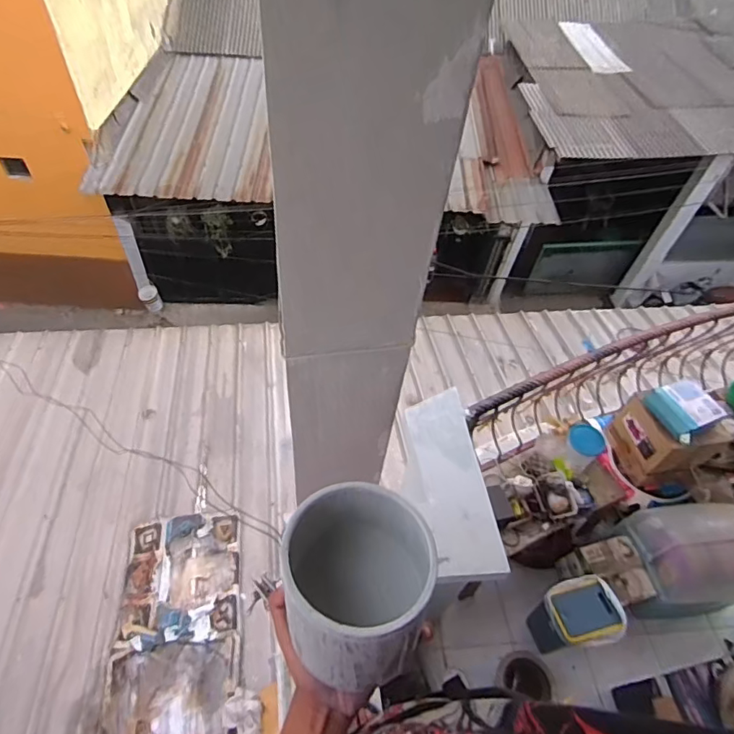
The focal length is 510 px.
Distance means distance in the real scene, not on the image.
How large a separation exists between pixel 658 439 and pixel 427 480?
1.214 meters

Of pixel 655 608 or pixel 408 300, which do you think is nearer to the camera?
pixel 408 300

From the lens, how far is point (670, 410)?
91.17 inches

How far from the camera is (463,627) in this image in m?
2.502

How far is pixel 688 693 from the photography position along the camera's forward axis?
6.283 feet

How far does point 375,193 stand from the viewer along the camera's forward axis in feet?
1.294

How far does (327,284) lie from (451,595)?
2.404 metres

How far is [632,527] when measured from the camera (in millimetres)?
2565

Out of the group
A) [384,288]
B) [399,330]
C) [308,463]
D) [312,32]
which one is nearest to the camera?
[312,32]

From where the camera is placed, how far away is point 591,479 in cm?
243.1

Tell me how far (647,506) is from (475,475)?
126.7cm

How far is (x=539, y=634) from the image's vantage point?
2.537 m

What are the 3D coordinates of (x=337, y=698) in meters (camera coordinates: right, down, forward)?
(-0.028, 0.301, 0.489)

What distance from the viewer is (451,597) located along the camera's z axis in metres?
2.533

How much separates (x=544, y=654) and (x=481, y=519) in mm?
1246

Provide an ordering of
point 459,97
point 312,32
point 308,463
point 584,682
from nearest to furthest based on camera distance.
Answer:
point 312,32 → point 459,97 → point 308,463 → point 584,682

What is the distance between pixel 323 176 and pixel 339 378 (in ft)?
0.883

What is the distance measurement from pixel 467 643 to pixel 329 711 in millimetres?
2261

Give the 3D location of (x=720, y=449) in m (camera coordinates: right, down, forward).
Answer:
(1.585, 0.359, 2.462)

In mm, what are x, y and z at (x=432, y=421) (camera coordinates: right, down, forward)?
(231, 189, 1877)

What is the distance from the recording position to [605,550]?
8.024 feet

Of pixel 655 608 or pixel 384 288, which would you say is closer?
pixel 384 288

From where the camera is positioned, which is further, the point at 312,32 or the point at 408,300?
the point at 408,300
